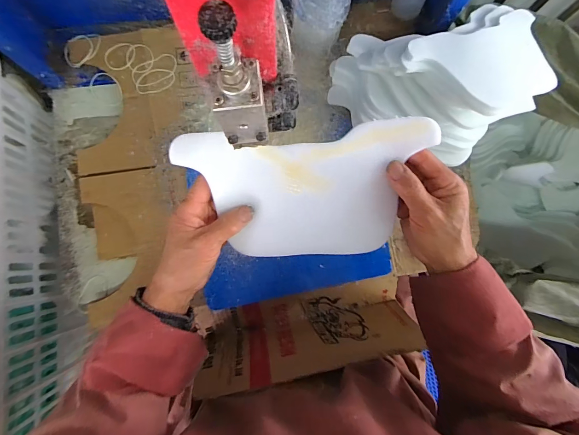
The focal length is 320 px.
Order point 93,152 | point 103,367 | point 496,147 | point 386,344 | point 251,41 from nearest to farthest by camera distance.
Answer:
point 251,41 → point 103,367 → point 386,344 → point 93,152 → point 496,147

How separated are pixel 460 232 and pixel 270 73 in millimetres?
228

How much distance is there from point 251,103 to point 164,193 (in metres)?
0.359

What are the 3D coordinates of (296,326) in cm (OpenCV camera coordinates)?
(1.1, 18.1, 53.2)

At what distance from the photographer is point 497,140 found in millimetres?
779

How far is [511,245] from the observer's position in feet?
2.821

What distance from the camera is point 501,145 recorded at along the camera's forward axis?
30.83 inches

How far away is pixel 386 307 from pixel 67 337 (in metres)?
0.563

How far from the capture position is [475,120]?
1.425 feet

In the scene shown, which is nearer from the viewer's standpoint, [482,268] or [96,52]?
[482,268]

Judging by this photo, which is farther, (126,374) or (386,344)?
(386,344)

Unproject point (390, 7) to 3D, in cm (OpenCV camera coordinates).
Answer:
(17.6, -36.8, 56.2)

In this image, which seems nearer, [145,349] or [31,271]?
[145,349]

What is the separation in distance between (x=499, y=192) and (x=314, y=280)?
621 mm

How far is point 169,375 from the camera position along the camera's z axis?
0.332 metres

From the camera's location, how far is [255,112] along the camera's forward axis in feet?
0.732

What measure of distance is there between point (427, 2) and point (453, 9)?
86mm

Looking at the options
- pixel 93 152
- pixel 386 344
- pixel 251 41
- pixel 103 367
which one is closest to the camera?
pixel 251 41

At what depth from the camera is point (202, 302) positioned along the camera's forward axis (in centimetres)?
50.3

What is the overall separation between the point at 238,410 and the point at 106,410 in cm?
13.5

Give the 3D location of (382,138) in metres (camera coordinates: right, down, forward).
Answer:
(0.092, -0.077, 0.317)

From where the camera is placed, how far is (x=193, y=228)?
329 millimetres

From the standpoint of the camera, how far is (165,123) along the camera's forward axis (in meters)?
0.535
